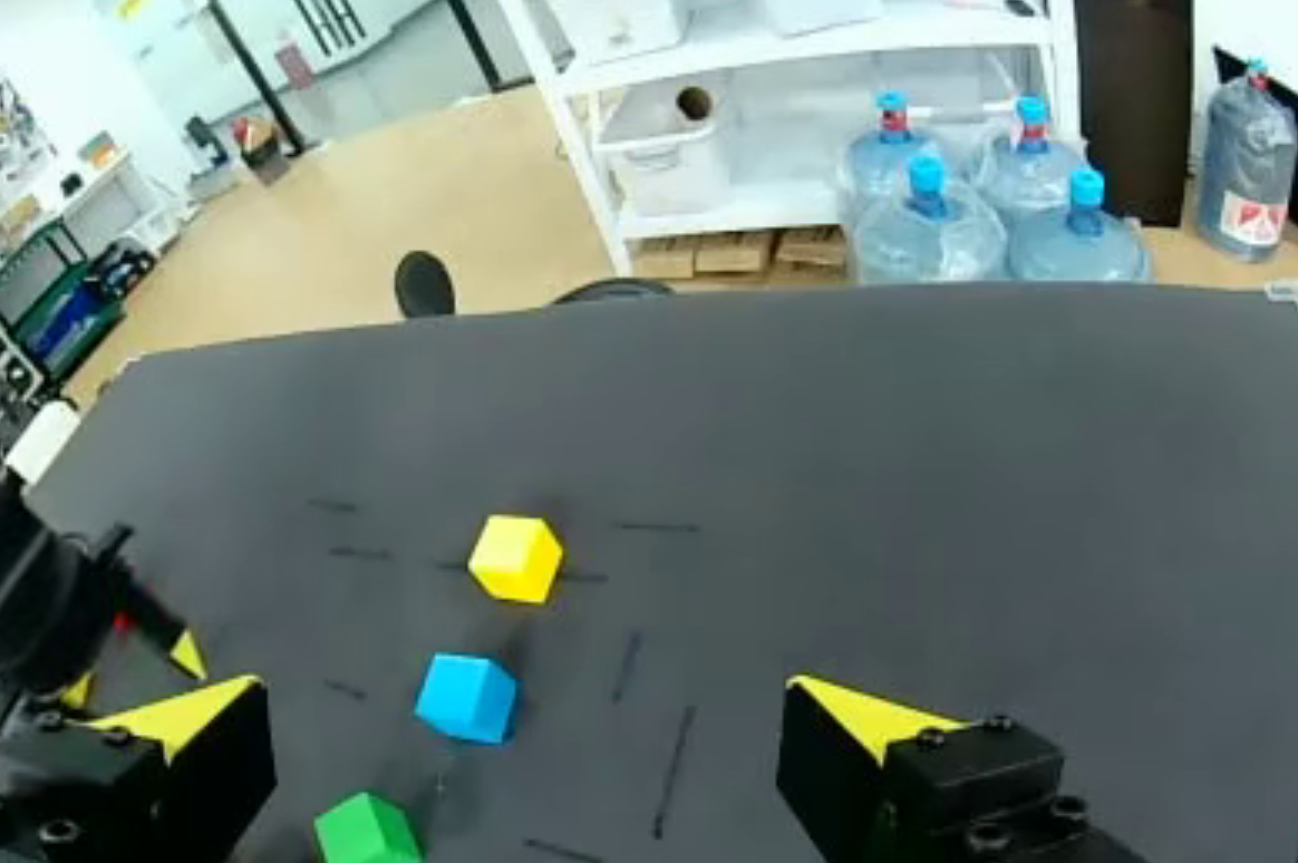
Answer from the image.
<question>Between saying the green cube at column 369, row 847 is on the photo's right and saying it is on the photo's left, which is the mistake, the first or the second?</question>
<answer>The first</answer>
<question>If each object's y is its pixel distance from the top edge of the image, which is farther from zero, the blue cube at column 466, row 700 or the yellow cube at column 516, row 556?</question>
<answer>The blue cube</answer>
